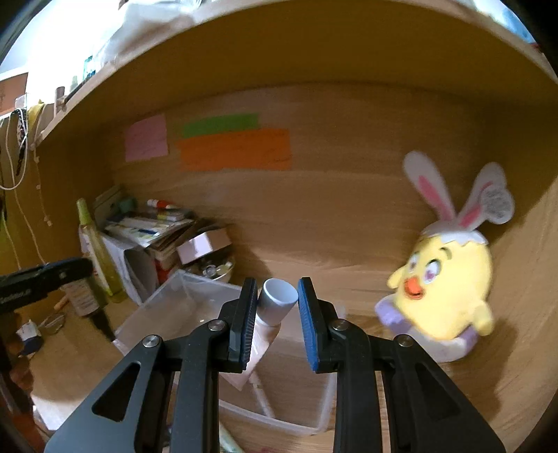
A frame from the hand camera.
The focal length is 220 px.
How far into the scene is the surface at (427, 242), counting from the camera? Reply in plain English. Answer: 222mm, roughly.
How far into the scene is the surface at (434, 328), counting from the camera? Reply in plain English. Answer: 176mm, roughly.
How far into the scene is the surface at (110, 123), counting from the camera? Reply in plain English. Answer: 315mm, roughly.
